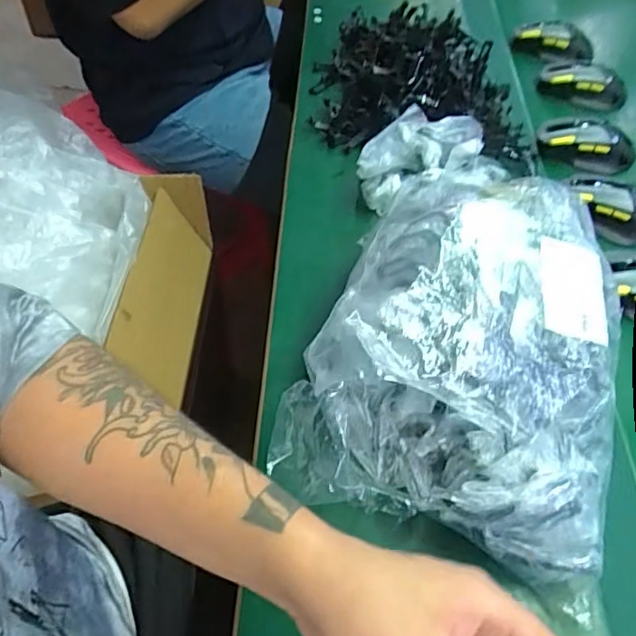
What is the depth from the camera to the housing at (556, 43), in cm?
74.0
